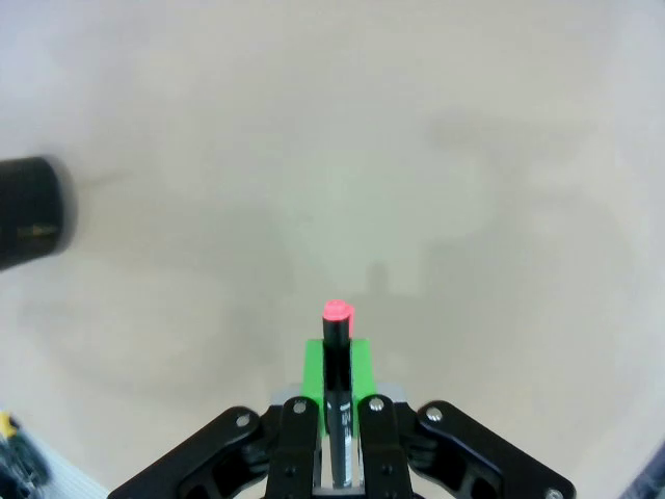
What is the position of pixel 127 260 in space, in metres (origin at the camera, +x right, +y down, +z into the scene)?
(-0.141, 0.001, 0.234)

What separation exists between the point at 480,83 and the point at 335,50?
0.078 meters

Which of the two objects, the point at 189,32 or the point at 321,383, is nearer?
the point at 321,383

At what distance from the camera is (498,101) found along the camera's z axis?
171 millimetres

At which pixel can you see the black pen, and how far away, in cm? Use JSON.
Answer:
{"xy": [335, 348], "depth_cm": 13.5}

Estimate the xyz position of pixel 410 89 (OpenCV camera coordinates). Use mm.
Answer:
(40, -86, 177)

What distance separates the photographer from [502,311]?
19.9cm

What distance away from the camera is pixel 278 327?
0.740 feet

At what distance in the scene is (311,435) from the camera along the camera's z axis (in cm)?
9.3

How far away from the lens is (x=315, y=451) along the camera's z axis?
87mm

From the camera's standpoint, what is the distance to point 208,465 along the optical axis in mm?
83

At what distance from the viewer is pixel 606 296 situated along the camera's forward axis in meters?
0.185

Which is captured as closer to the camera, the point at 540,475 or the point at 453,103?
the point at 540,475

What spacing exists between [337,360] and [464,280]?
98mm

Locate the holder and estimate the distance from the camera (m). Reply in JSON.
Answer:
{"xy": [31, 213], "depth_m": 0.192}

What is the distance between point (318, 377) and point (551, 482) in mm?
80

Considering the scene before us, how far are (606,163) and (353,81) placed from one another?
5.81 inches

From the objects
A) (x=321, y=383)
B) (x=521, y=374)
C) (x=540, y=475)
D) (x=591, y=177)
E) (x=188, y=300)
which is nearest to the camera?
(x=540, y=475)

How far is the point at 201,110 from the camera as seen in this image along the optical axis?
0.650ft
